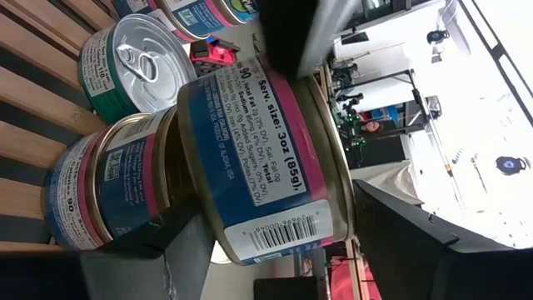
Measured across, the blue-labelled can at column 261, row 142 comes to 47 millimeters.
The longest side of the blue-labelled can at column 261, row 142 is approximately 70 millimeters.
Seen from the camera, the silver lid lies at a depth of 193 millimeters.
